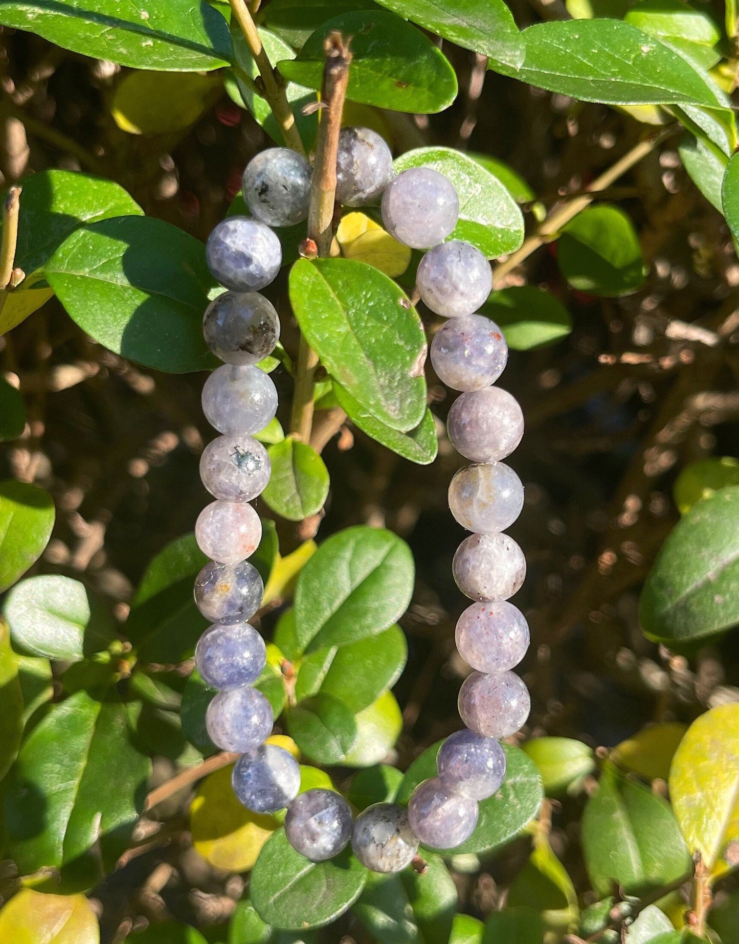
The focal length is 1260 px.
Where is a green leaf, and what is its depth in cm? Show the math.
Pixel: (381, 63)
Opposite edges: (304, 46), (455, 82)
Span in the image = √((455 - 304)² + (82 - 46)²) = 155 px
True span ≈ 1.6 cm
Distance = focal length × true span / span in the image = 1260 × 1.6 / 155 = 13.0 cm
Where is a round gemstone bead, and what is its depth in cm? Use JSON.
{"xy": [469, 352], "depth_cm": 13.3}
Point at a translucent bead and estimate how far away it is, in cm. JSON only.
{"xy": [420, 208], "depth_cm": 12.9}
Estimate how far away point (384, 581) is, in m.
0.17
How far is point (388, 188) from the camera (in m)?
0.13
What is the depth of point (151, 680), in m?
0.17
